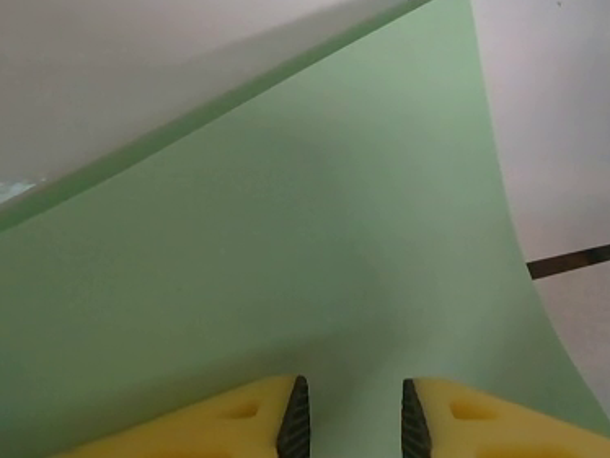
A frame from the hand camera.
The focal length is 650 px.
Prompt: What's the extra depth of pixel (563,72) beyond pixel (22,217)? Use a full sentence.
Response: Relative to the camera, pixel (563,72) is deeper than pixel (22,217) by 6.1 centimeters.

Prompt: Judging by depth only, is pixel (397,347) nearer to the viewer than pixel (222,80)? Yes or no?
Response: No.

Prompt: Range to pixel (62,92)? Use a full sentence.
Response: By my estimate, pixel (62,92) is 7.7 centimeters from the camera.

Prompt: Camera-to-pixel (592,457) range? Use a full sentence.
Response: Along the camera's viewing axis, pixel (592,457) is 6.8 centimeters out.

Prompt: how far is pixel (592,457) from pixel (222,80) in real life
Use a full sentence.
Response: Between pixel (222,80) and pixel (592,457), the distance is 6.5 centimeters.

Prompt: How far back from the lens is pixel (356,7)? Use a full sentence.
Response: Pixel (356,7) lies at roughly 10.2 centimeters from the camera.

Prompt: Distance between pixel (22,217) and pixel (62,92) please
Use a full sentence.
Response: Pixel (22,217) and pixel (62,92) are 1.5 centimeters apart.

